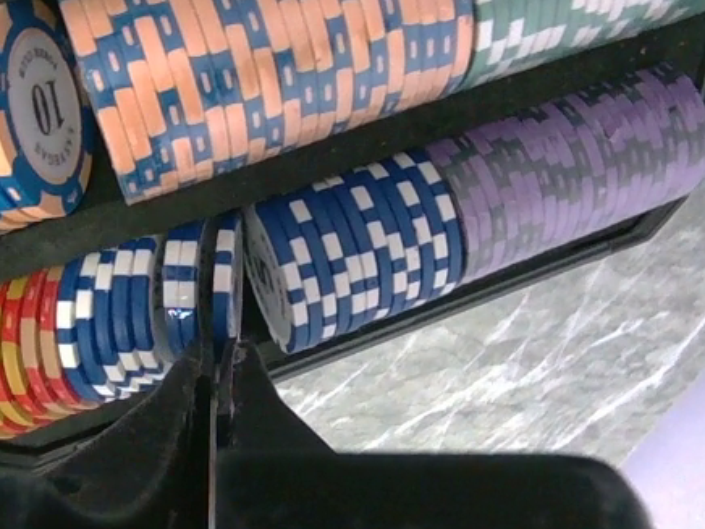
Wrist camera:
Seen from the camera, the spot at (645, 191) lies at a depth of 178mm.
Seen from the camera, the spot at (277, 351) lies at a depth of 175mm.
Seen from the camera, the spot at (393, 70) lies at a depth of 126mm.
Seen from the camera, the spot at (186, 70) lies at a depth of 110mm.
